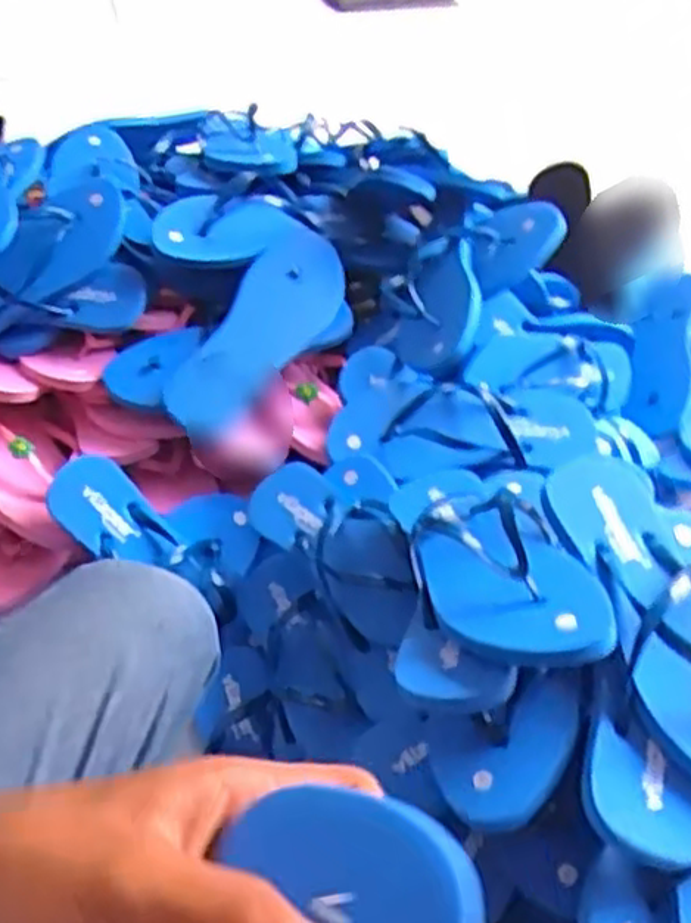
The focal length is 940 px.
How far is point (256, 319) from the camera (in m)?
0.896
